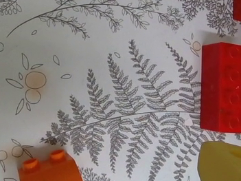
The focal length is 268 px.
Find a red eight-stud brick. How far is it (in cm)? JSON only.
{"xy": [228, 87], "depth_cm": 18.9}
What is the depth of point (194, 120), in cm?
19.9
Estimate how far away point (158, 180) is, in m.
0.18
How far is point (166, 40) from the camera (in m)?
0.20
